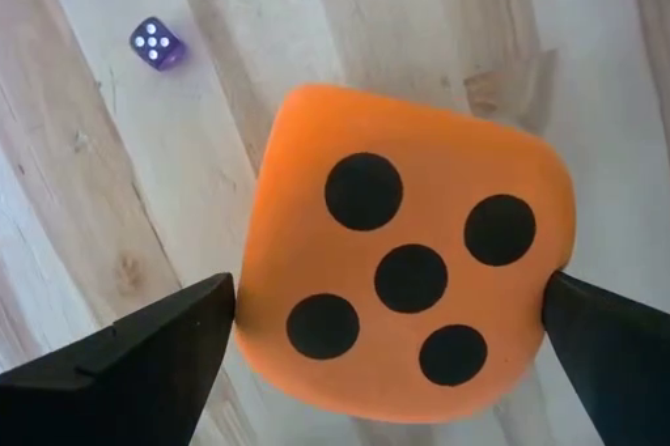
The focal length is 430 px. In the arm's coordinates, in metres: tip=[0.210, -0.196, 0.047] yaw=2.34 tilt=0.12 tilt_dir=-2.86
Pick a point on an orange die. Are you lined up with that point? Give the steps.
Orange die: pixel (408, 245)
Going straight down, the gripper lands at: (389, 288)
Offset right in the image ≈ 0.002 m
Offset up in the image ≈ 0.016 m
Image right, in the arm's axes = (cos(yaw), sin(yaw)) = (cos(2.34), sin(2.34)) = (-0.696, 0.718)
Image up, in the arm's axes = (-sin(yaw), cos(yaw)) = (-0.718, -0.696)
Move = offset right × image right + offset up × image up = 0.002 × (-0.696, 0.718) + 0.016 × (-0.718, -0.696) = (-0.013, -0.010) m
Target = tip + move = (0.210, -0.196) + (-0.013, -0.010) = (0.197, -0.206) m
Distance to move = √((-0.013)² + (-0.010)²) = 0.016 m
Lined up (within 0.02 m)? 0.016 < 0.02, so yes
